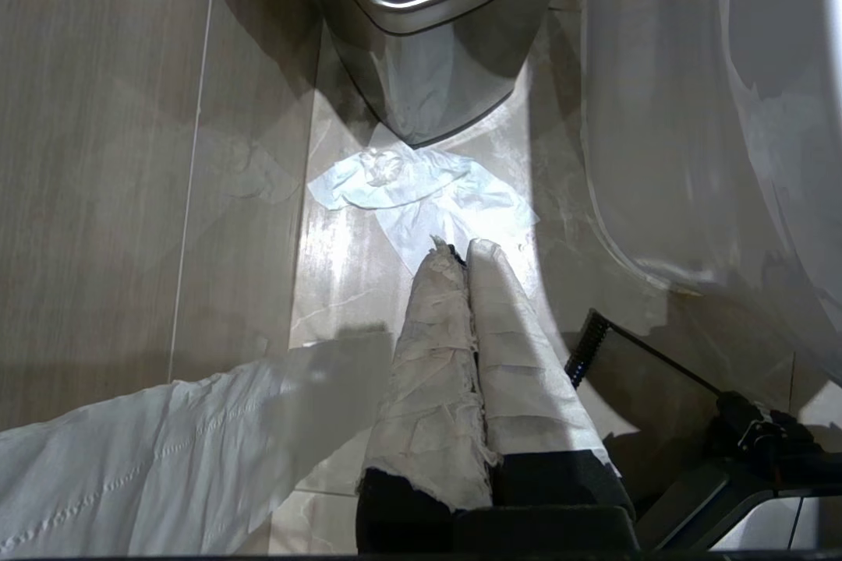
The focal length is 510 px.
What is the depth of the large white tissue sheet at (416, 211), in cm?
62.5
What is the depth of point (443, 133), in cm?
61.1
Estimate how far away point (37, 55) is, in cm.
22.2
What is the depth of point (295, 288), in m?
0.627
